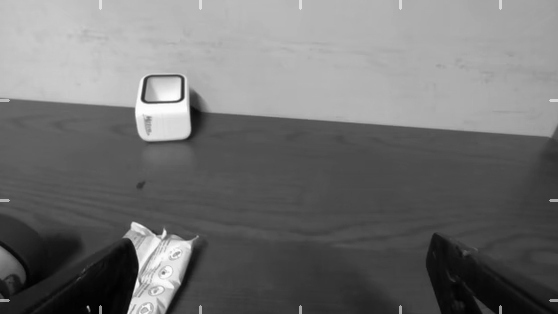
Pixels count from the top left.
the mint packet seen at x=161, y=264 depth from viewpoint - 258 millimetres
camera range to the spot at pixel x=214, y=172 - 428 millimetres
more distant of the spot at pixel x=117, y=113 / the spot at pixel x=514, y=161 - The spot at pixel x=117, y=113
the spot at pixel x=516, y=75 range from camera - 544 millimetres
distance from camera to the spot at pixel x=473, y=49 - 526 millimetres
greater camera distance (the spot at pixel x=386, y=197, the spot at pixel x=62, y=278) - The spot at pixel x=386, y=197
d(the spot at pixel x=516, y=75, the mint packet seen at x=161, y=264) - 675 millimetres
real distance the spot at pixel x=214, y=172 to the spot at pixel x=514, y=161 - 514 millimetres
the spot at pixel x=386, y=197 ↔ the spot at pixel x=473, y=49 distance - 352 millimetres
